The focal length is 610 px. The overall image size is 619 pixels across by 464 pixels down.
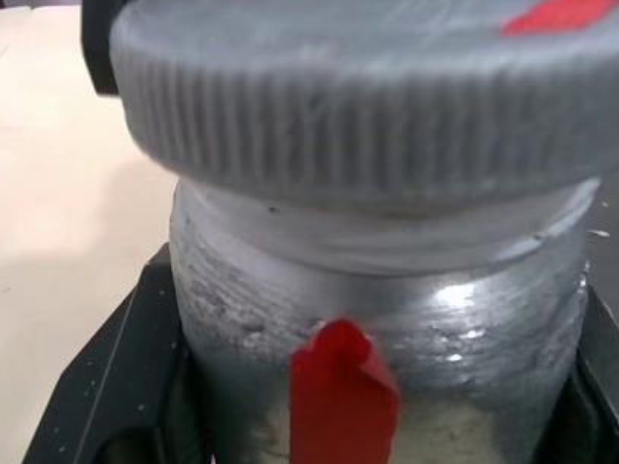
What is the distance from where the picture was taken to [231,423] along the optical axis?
0.216 ft

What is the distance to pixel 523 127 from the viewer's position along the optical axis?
4.9 centimetres

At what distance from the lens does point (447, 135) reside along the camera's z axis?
49 millimetres

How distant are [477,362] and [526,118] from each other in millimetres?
23

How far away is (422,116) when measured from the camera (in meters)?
0.048

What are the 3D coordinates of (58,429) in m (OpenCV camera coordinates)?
(-0.024, 0.019, 0.059)

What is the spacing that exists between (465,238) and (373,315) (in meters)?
0.011

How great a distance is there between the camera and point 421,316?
0.055 m

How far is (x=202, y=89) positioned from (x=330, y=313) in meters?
0.023

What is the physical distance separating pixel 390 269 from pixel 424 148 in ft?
0.036

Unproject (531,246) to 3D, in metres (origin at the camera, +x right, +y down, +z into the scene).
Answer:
(0.020, 0.001, 0.054)

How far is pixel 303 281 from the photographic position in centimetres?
5.5

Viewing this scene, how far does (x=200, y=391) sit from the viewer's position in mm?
69

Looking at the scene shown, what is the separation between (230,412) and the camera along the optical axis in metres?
0.065

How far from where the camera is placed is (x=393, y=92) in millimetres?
48

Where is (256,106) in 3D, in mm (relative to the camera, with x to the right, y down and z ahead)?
(-4, -11, 50)

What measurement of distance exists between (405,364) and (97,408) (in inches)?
1.20
